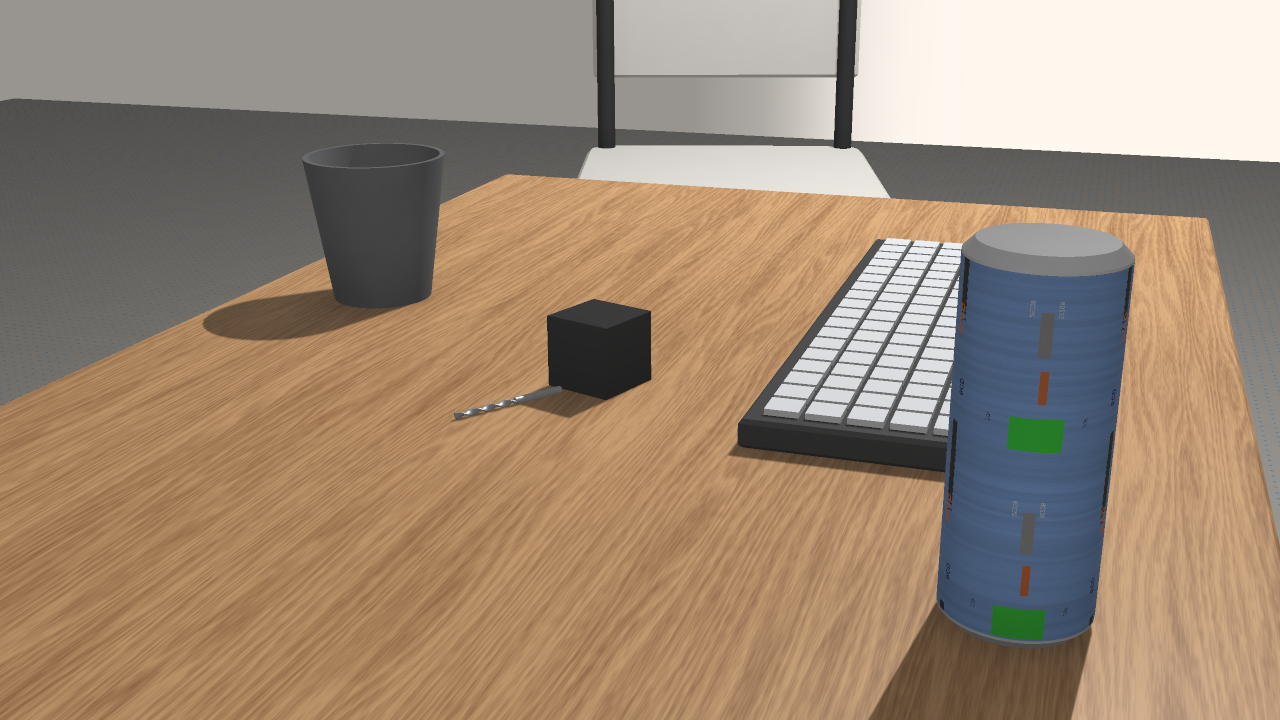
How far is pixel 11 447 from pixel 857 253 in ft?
1.830

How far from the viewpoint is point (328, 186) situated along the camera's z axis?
80.8 centimetres

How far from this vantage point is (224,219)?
3.811 m

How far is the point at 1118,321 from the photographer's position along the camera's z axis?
42.6 cm

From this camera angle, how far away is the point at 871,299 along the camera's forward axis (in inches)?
31.12

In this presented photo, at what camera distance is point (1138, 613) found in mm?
481

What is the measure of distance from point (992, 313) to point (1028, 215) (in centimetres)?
67.3

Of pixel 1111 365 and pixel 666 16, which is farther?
pixel 666 16

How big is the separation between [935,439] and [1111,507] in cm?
7.7

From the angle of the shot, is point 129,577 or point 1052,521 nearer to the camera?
point 1052,521

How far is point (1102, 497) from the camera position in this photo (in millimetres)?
447

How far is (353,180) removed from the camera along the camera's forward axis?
801 mm

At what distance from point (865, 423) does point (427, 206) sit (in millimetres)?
336

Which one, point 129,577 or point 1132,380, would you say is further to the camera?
point 1132,380

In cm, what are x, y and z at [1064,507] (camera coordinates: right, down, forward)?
(13.5, 4.7, 43.9)

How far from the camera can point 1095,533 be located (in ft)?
1.476

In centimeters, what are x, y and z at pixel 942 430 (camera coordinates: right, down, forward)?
(13.1, 3.1, 60.1)

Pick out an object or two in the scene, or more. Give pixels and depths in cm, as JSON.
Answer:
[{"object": "can", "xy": [1032, 430], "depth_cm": 43.1}, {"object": "cup", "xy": [377, 219], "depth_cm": 81.2}]
